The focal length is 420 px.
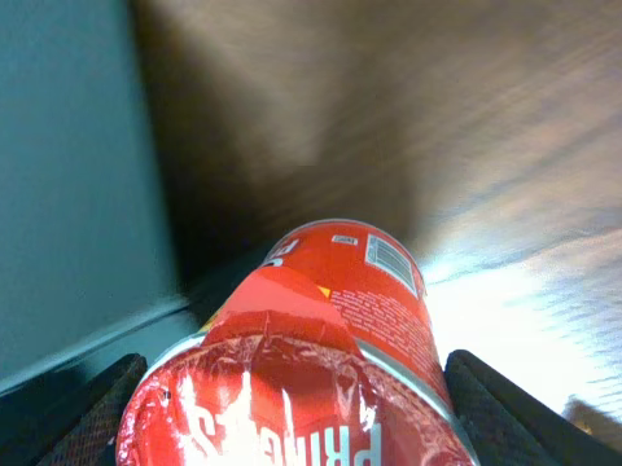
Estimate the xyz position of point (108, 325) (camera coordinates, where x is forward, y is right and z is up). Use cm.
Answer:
(15.8, -7.8, -3.6)

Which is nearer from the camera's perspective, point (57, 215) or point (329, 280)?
point (329, 280)

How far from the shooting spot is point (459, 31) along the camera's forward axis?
0.540ft

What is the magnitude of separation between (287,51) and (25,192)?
15.0 centimetres

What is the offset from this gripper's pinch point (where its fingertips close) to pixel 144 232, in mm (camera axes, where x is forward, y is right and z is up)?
(59, -57, 35)

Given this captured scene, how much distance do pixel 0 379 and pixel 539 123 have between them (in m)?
0.27

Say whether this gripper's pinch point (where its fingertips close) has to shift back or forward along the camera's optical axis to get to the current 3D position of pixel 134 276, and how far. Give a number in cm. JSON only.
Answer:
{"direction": "forward", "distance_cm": 5.9}

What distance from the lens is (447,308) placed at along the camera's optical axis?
0.649 ft

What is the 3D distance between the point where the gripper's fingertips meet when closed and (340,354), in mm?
34

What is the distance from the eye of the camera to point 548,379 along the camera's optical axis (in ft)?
0.63

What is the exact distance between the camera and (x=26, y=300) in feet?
0.63

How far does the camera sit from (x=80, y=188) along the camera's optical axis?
0.18 meters

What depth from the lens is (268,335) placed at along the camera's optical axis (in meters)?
0.07

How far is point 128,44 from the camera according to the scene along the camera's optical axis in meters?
0.18

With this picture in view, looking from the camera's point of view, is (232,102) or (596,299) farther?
(232,102)

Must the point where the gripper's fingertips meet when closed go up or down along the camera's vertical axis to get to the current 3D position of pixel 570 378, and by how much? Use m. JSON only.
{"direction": "down", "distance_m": 0.030}

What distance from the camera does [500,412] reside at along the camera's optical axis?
0.231 ft

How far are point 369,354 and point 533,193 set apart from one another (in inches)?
5.40

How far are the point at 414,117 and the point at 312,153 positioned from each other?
0.05 m

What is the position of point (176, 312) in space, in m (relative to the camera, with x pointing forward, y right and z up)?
(0.148, -0.048, -0.028)

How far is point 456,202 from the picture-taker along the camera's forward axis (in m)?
0.18

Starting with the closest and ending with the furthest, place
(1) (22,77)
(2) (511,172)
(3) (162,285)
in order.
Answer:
(3) (162,285) < (2) (511,172) < (1) (22,77)

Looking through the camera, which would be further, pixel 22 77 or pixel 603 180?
pixel 22 77

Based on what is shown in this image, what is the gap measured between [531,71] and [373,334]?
5.45 inches

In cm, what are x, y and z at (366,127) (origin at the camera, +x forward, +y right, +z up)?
(18.6, 2.4, 4.6)

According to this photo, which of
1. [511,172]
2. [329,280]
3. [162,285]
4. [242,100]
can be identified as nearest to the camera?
[329,280]
